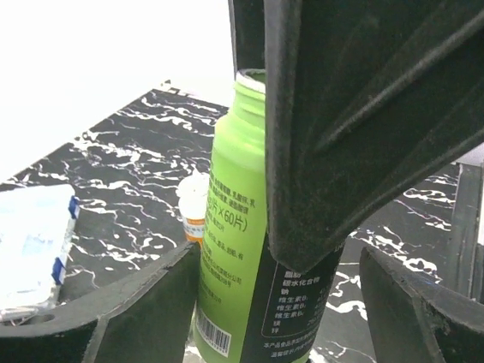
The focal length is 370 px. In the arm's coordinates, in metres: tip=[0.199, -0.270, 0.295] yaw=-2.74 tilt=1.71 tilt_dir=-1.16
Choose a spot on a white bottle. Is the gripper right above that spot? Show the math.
White bottle: at (196, 205)
Where the gripper would land: below the image
Offset right in the image ≈ -0.098 m
Offset up in the image ≈ 0.242 m
Image right, in the arm's axes = (cos(yaw), sin(yaw)) = (cos(-2.74), sin(-2.74)) = (-0.920, -0.391)
Image up, in the arm's axes = (-sin(yaw), cos(yaw)) = (0.391, -0.920)
Move = offset right · image right + offset up · image up = -0.098 · (-0.920, -0.391) + 0.242 · (0.391, -0.920) = (0.185, -0.184) m
New position = tip + move = (0.199, -0.270) + (0.185, -0.184) = (0.384, -0.454) m
Distance to move = √(0.185² + (-0.184)²) = 0.261 m
Lined up (within 0.02 m)? 0.261 ≥ 0.02, so no
